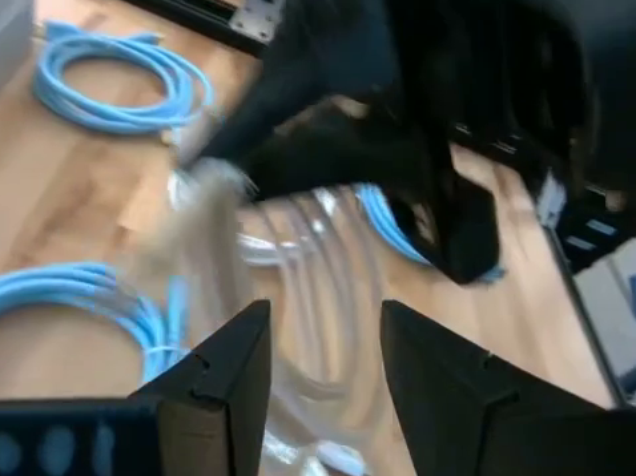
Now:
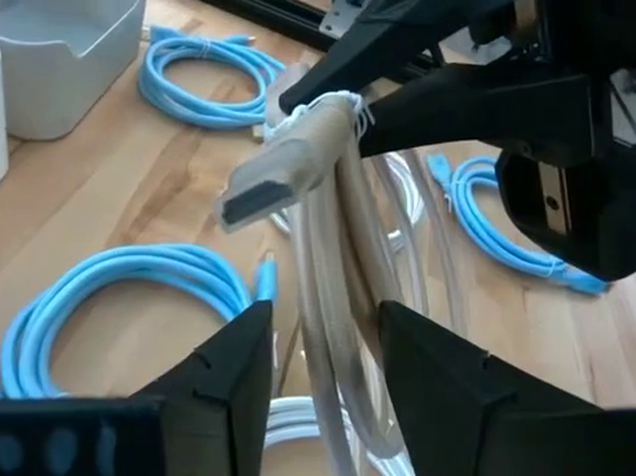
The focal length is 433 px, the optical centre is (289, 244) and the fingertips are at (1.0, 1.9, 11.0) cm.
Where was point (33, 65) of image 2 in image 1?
out of view
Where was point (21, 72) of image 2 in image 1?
out of view
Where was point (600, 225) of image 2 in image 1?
[450, 247]
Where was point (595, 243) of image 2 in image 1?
[448, 261]
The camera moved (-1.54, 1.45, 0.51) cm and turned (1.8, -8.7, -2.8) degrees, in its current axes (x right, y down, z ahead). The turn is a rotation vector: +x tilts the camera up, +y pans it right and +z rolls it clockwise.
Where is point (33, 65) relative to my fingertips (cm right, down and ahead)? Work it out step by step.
Match in image 1: out of view, so can't triangulate
Estimated depth ~ 25.5 cm
Right of the camera ~ -15.3 cm
Down from the camera ~ -10.7 cm
From the fingertips = (right, down, depth) - fingertips = (-15.3, -10.7, 25.5) - (1.0, 1.9, 11.0) = (-16.3, -12.6, 14.5) cm
Between the fingers? no
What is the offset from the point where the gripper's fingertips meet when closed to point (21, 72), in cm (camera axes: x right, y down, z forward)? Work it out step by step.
Match in image 1: out of view, so can't triangulate
Estimated depth ~ 25.4 cm
Right of the camera ~ -15.9 cm
Down from the camera ~ -10.2 cm
From the fingertips = (right, down, depth) - fingertips = (-15.9, -10.2, 25.4) - (1.0, 1.9, 11.0) = (-16.9, -12.1, 14.4) cm
Between the fingers? no
